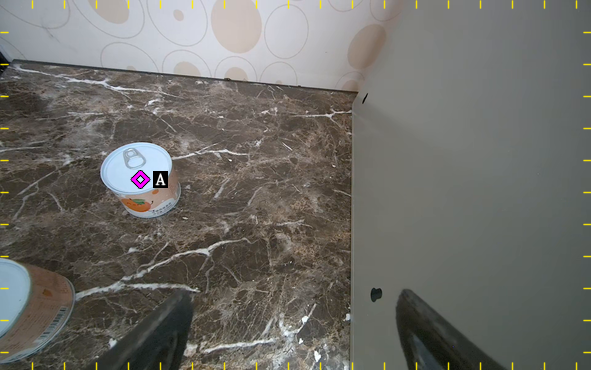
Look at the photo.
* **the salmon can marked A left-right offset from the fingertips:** Left 18.3 cm.
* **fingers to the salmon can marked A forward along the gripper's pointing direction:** 17.0 cm.
